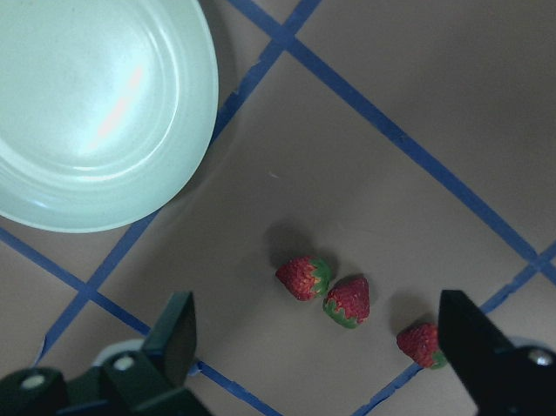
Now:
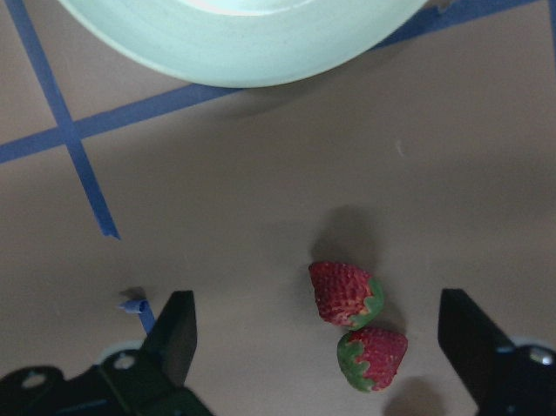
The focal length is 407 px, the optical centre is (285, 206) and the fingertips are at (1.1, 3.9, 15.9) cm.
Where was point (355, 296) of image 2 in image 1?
[305, 275]
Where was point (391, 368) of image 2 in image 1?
[361, 302]
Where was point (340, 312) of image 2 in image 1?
[304, 290]
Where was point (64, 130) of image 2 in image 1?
[84, 291]
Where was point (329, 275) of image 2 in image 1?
[286, 272]
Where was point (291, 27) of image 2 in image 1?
[165, 156]
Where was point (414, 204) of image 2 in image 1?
[306, 198]
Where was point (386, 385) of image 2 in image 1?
[366, 314]
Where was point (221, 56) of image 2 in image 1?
[138, 197]
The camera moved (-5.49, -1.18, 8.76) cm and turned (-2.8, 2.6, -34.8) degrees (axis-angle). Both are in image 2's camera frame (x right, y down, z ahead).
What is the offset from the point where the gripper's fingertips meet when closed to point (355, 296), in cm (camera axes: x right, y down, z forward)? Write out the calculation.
Match in image 1: (305, 275)
Lens distortion: small
With the camera's turn undone = (305, 275) rotated by (2.8, -2.6, 34.8) degrees = (251, 250)
Shift in x = 251 − 355 = -104 px
Pixels from centre = 251 − 285 = -34 px
Depth = (focal length × move right − pixels from centre × move ahead) ÷ shift = (407 × (-5.49) − (-34) × 8.76) ÷ (-104) = (-2234.43 − (-297.84)) ÷ (-104) = -1936.59 ÷ (-104) = 18.6 cm
Right of the camera = (x − centre x) × depth ÷ focal length = (355 − 285) × 18.6 ÷ 407 = 3.2 cm
Down from the camera = (y − centre y) × depth ÷ focal length = (296 − 206) × 18.6 ÷ 407 = 4.1 cm
From the fingertips = (right, down, depth) − fingertips = (3.2, 4.1, 18.6) − (1.1, 3.9, 15.9) = (2.1, 0.2, 2.7) cm
Would the fingertips close on that exact spot? no
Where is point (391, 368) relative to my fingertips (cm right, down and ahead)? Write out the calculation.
Match in image 1: (361, 302)
Lens distortion: small
With the camera's turn undone = (361, 302) rotated by (2.8, -2.6, 34.8) degrees = (281, 302)
Shift in x = 281 − 391 = -110 px
Pixels from centre = 281 − 285 = -4 px
Depth = (focal length × move right − pixels from centre × move ahead) ÷ shift = (407 × (-5.49) − (-4) × 8.76) ÷ (-110) = (-2234.43 − (-35.04)) ÷ (-110) = -2199.39 ÷ (-110) = 20.0 cm
Right of the camera = (x − centre x) × depth ÷ focal length = (391 − 285) × 20.0 ÷ 407 = 5.2 cm
Down from the camera = (y − centre y) × depth ÷ focal length = (368 − 206) × 20.0 ÷ 407 = 8.0 cm
From the fingertips = (right, down, depth) − fingertips = (5.2, 8.0, 20.0) − (1.1, 3.9, 15.9) = (4.1, 4.1, 4.1) cm
Would the fingertips close on that exact spot? no
